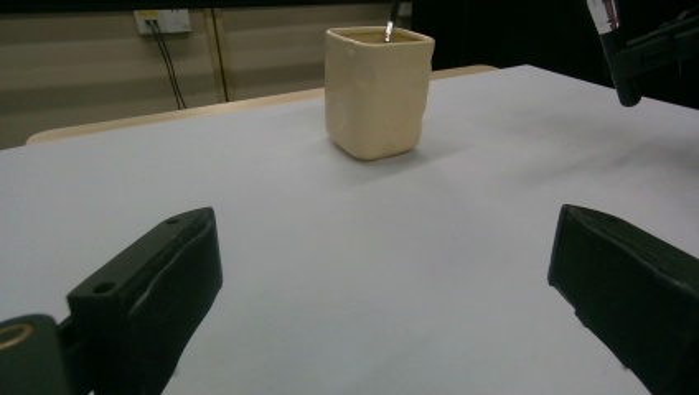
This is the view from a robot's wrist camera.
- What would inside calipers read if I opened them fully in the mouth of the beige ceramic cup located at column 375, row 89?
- 82 mm
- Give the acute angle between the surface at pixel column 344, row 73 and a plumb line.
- 0 degrees
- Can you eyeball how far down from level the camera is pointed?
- 34 degrees
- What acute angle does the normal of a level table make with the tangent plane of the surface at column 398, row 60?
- 1 degree
